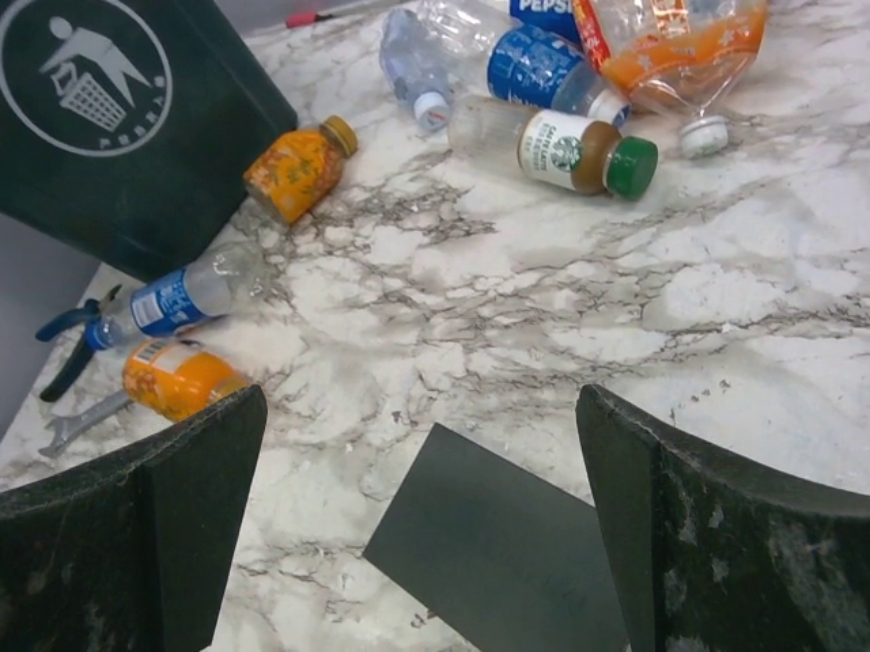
[request] In a horizontally flipped copy of this photo, is the blue-labelled bottle seen at column 526, row 64 to the right or left of the orange juice bottle seen at column 177, row 379?
[reply] left
[request] In the picture, if the blue-labelled bottle seen at column 526, row 64 slid a little to the right, would the sideways gap between the blue-labelled bottle seen at column 526, row 64 and the small orange bottle seen at column 301, row 166 widen?
[reply] yes
